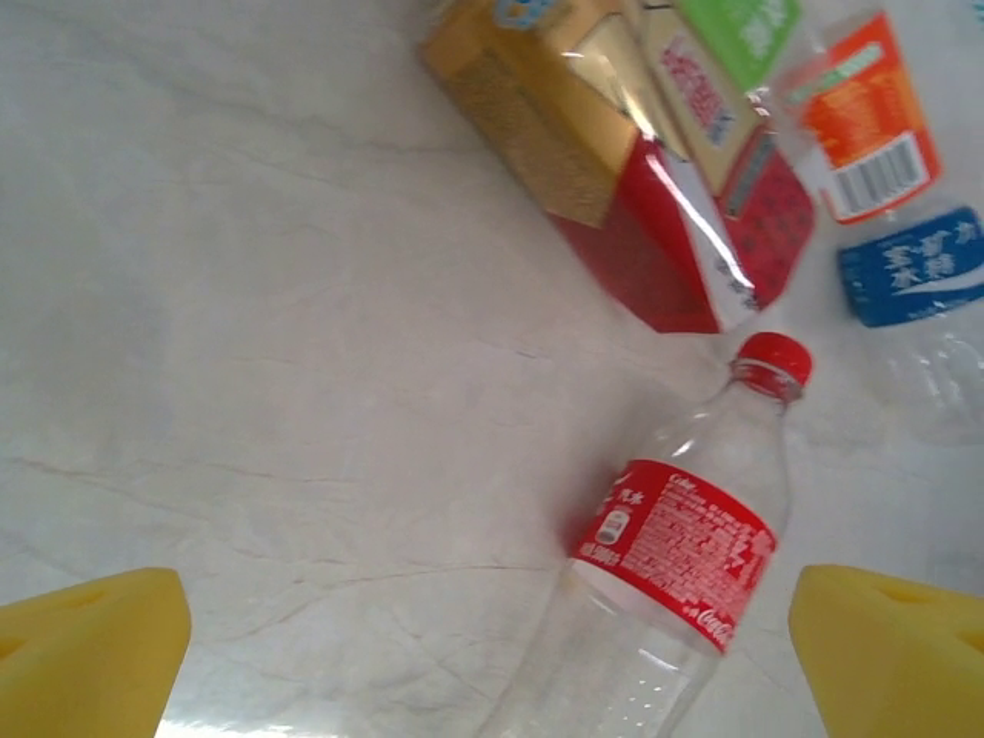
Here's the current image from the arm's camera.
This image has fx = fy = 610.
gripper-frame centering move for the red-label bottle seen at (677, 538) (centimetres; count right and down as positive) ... [6.3, 6.4]
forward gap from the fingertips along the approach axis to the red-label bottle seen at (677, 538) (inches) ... 3.4
